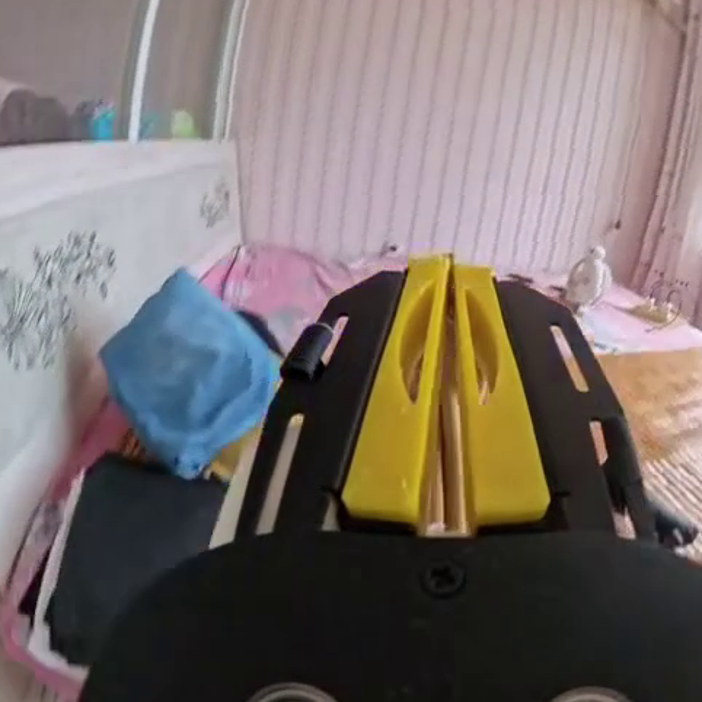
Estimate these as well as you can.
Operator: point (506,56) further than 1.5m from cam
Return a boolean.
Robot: true
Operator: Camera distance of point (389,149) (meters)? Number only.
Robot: 2.43
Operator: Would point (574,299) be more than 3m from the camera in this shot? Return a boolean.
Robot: false
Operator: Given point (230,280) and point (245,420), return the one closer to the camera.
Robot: point (245,420)
